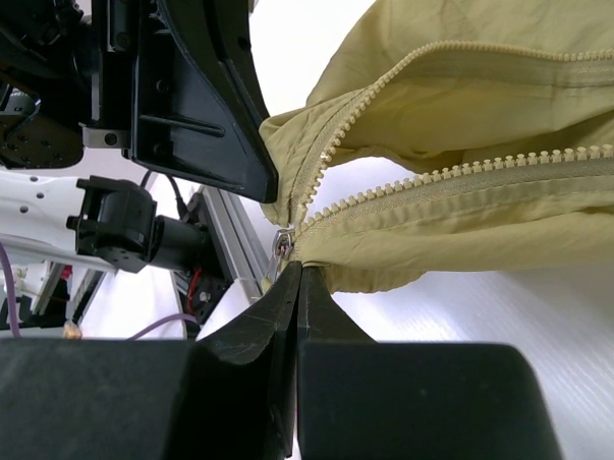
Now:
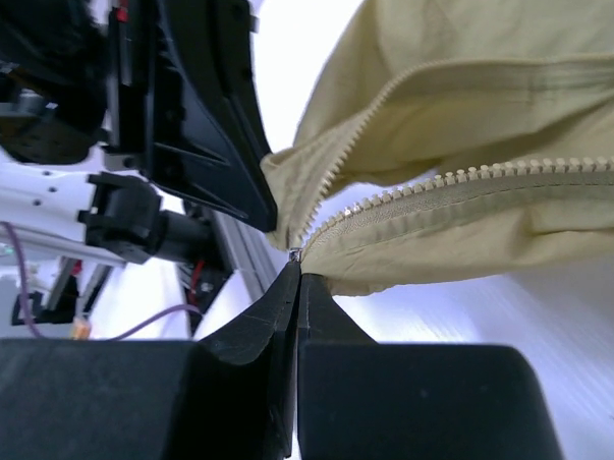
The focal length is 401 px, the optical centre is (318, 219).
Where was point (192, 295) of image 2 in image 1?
[190, 303]
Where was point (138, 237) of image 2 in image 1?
[133, 243]
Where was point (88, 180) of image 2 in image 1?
[77, 185]
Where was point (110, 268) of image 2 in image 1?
[101, 273]
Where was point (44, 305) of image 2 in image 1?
[32, 310]
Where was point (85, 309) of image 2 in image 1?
[75, 315]
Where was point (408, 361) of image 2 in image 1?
on the gripper
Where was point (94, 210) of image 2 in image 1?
[85, 215]
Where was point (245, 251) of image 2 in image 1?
[245, 259]
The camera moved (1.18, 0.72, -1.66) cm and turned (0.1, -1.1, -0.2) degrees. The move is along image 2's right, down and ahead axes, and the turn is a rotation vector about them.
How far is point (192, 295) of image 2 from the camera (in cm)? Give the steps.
Same point in image 1: (190, 303)
Lens distortion: small
Without the rotation = (190, 303) rotated by (-0.1, 1.1, 0.2) degrees = (198, 303)
Parallax in y = 303 - 295 = 8 px, too small to triangulate
Depth by eye: about 51.3 cm
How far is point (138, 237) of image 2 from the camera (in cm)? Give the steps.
Same point in image 1: (133, 243)
Lens distortion: small
Without the rotation = (133, 243) rotated by (-0.1, 1.1, 0.2) degrees = (142, 243)
Parallax in y = 243 - 237 = 6 px, too small to triangulate
Depth by eye: about 43.9 cm
